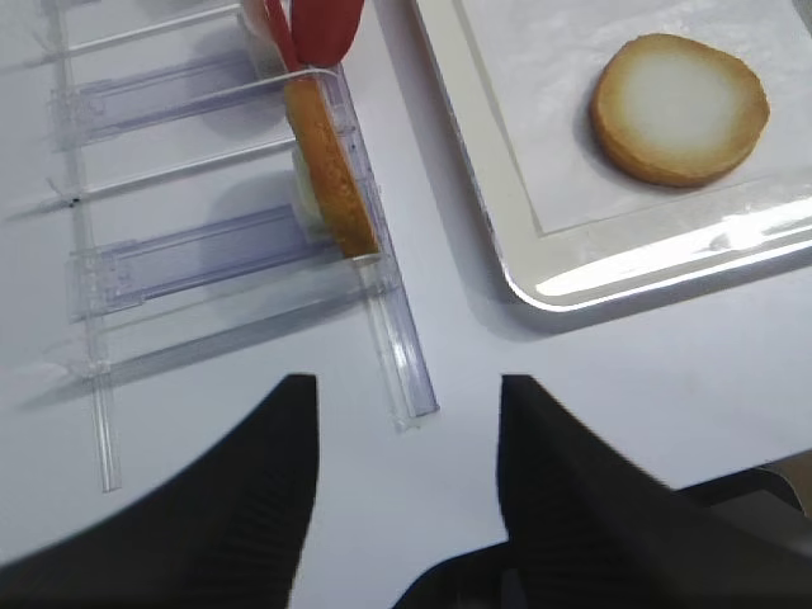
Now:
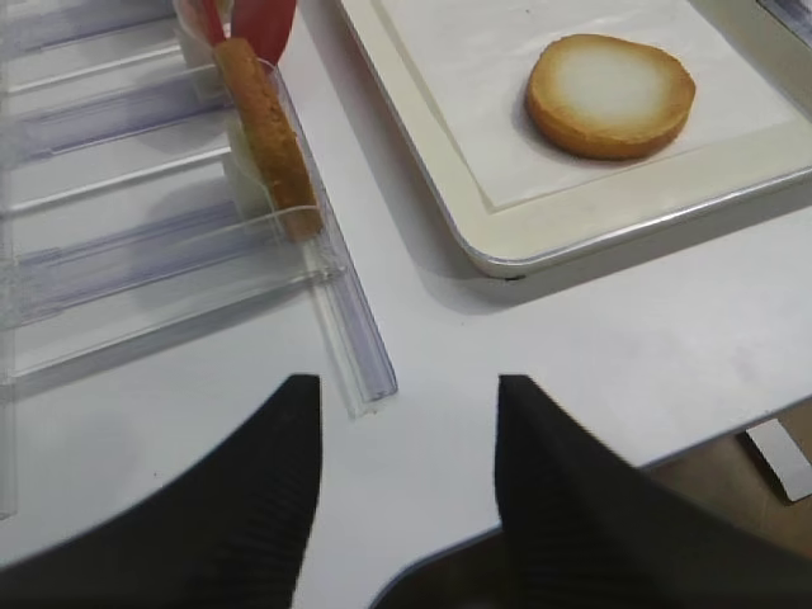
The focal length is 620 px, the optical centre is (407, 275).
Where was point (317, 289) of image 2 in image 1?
[372, 302]
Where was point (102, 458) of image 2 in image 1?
[187, 447]
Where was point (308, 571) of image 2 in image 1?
[358, 560]
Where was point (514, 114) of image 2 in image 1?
[577, 122]
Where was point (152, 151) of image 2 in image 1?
[216, 135]
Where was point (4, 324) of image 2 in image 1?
[93, 312]
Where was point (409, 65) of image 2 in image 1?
[474, 49]
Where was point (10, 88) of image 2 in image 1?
[71, 45]
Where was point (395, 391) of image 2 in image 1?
[437, 409]
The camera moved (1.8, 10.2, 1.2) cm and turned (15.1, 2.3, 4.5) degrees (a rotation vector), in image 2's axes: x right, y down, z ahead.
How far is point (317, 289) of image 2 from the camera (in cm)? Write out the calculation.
In image 1: (372, 302)
Lens distortion: small
With the camera's turn undone = (372, 302) rotated by (-15.1, -2.3, -4.5) degrees = (354, 476)
Shift in y = 476 - 289 = 187 px
Pixels from centre = 476 - 275 = 201 px
Depth = (focal length · move down - pixels from centre · move ahead) / shift = (620 · 10.2 - 201 · 1.2) / 187 = (6324 - 241.2) / 187 = 6082.8 / 187 = 32.5 cm
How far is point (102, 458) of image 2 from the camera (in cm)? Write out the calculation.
In image 1: (187, 447)
Lens distortion: small
With the camera's turn undone = (187, 447) rotated by (-15.1, -2.3, -4.5) degrees = (152, 668)
Shift in y = 668 - 458 = 210 px
Pixels from centre = 668 - 275 = 393 px
Depth = (focal length · move down - pixels from centre · move ahead) / shift = (620 · 10.2 - 393 · 1.2) / 210 = (6324 - 471.6) / 210 = 5852.4 / 210 = 27.9 cm
